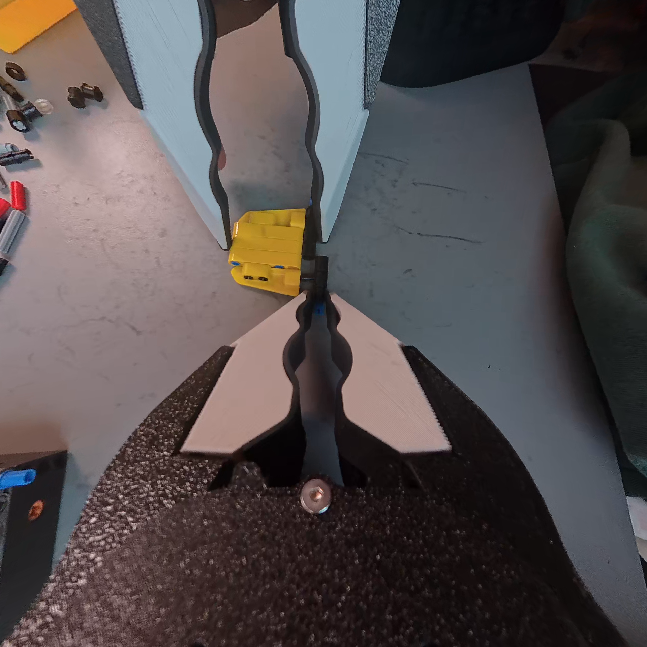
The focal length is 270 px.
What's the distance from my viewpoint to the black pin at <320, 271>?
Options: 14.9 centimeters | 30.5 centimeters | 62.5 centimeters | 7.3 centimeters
14.9 centimeters
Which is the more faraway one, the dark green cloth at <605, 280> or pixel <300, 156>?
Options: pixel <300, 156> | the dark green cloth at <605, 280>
pixel <300, 156>
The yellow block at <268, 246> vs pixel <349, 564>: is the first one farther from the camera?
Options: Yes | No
Yes
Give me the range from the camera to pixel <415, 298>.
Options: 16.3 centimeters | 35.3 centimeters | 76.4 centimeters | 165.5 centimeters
16.3 centimeters
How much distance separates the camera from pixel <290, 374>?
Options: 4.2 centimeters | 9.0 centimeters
9.0 centimeters
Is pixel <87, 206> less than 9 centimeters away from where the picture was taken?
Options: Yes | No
No
